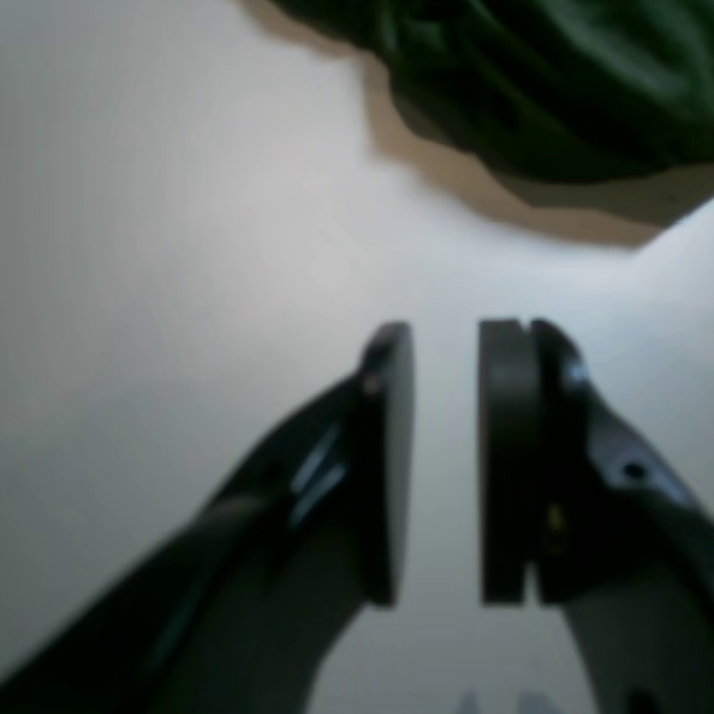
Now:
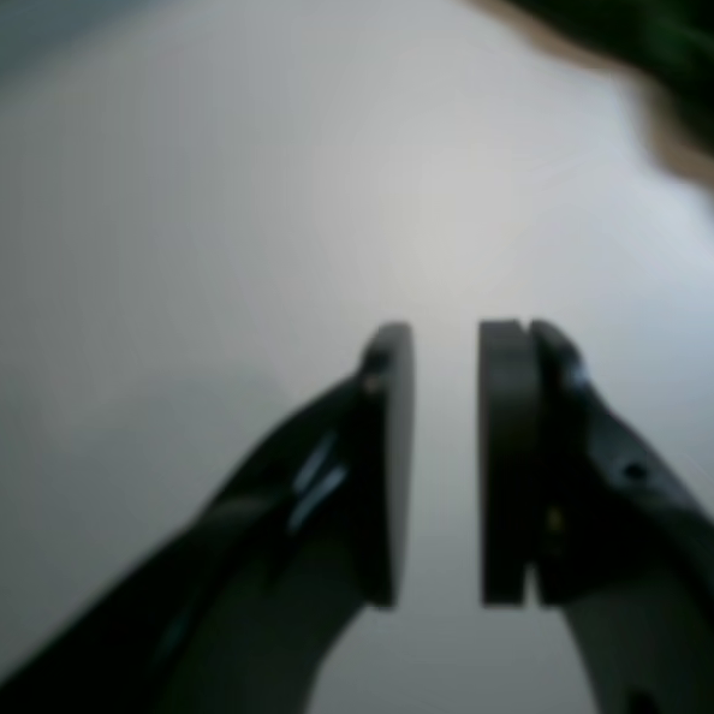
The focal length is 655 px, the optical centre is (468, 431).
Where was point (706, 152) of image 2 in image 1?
[411, 129]
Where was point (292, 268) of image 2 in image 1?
out of view
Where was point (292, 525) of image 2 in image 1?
on the gripper
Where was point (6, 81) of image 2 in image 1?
out of view
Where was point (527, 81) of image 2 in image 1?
[219, 47]
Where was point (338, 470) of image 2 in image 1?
on the gripper
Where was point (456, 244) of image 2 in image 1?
[123, 232]
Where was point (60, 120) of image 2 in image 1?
out of view
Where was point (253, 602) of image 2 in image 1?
on the gripper
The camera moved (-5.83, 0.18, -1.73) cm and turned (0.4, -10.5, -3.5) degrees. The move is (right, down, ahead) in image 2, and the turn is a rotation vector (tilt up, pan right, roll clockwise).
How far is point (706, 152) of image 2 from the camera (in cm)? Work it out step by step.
In image 1: (411, 129)
Lens distortion: small
Corrected for the turn = (411, 129) rotated by (-0.4, 10.5, 3.5) degrees = (550, 134)
Disparity in x = 550 - 706 = -156 px
Pixels from centre = 550 - 468 = 82 px
Depth = (focal length * move right - pixels from centre * move ahead) / disparity = (655 * (-5.83) - 82 * (-1.73)) / (-156) = (-3818.65 - (-141.86)) / (-156) = -3676.79 / (-156) = 23.6 cm
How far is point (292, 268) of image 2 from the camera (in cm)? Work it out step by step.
In image 1: out of view, so can't triangulate
Depth: about 23.1 cm
